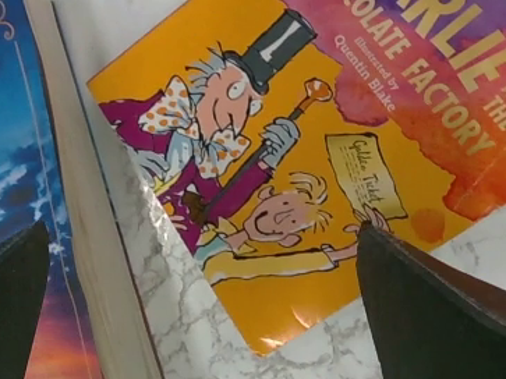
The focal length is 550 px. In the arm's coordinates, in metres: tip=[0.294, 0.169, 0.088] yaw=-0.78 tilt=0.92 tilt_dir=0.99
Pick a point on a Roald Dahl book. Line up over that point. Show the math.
Roald Dahl book: pixel (392, 64)
Where the gripper would land: (238, 223)
Error right in the picture ≈ 0.055 m
Error up in the picture ≈ 0.056 m
Picture right, in the arm's axes = (cos(yaw), sin(yaw)) = (cos(-0.78), sin(-0.78)) = (0.711, -0.703)
Picture up, in the arm's axes = (-sin(yaw), cos(yaw)) = (0.703, 0.711)
Move = error right × picture right + error up × picture up = 0.055 × (0.711, -0.703) + 0.056 × (0.703, 0.711) = (0.078, 0.001) m
Target = tip + move = (0.294, 0.169) + (0.078, 0.001) = (0.372, 0.170) m
Length of the move = √(0.078² + 0.001²) = 0.078 m
Already lined up (within 0.02 m)? 0.078 ≥ 0.02, so no
